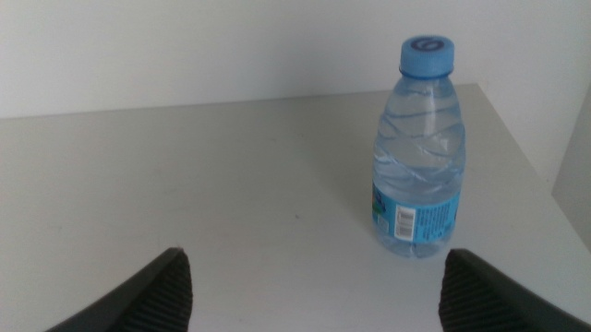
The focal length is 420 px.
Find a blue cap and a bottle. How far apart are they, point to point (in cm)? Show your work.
Blue cap: pixel (428, 50), depth ≈ 25.1 cm
Bottle: pixel (419, 146), depth ≈ 28.0 cm
Gap across the image ≈ 5.6 cm
Depth gap = 28.0 - 25.1 = 2.9 cm
Straight-line distance = sqrt(gap across the image^2 + depth gap^2) = sqrt(5.6^2 + 2.9^2) = 6.3 cm
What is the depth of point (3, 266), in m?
0.37
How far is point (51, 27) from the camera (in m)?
0.49
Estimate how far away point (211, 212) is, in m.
0.40
